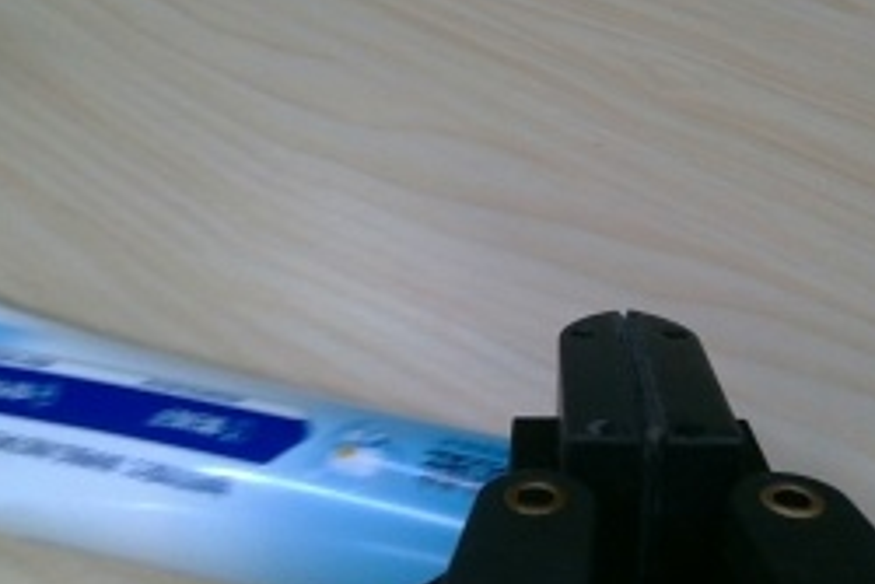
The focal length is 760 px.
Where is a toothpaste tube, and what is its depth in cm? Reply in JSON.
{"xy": [33, 431], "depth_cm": 15.6}
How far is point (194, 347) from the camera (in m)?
0.186
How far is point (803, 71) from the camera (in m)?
0.230
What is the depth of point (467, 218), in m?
0.205
